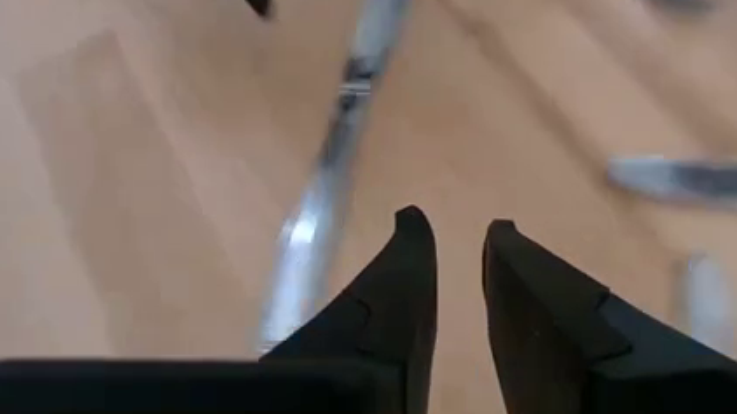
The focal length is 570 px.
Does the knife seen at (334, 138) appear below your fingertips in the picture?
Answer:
no
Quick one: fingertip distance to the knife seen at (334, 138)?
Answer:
roughly 143 millimetres
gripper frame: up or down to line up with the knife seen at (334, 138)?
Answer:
down
